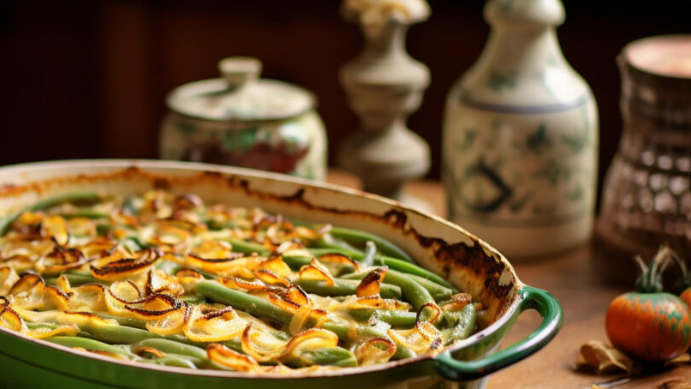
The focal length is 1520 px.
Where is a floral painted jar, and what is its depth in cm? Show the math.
Position in the image: (245, 122)
Edges: (169, 110), (325, 136)
Size in the image = √((325 − 169)² + (136 − 110)²) = 158 px
Physical size ≈ 10.7 cm
Distance from the camera = focal length × physical size ÷ size in the image = 1520 × 10.7 ÷ 158 = 102.9 cm
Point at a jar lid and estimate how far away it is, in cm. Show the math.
Position in the image: (240, 96)
Edges: (168, 96), (315, 98)
Size in the image = √((315 − 168)² + (98 − 96)²) = 147 px
Physical size ≈ 10.1 cm
Distance from the camera = focal length × physical size ÷ size in the image = 1520 × 10.1 ÷ 147 = 104.4 cm
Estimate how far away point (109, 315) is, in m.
0.784
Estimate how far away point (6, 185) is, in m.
0.940
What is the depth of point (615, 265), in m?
0.972
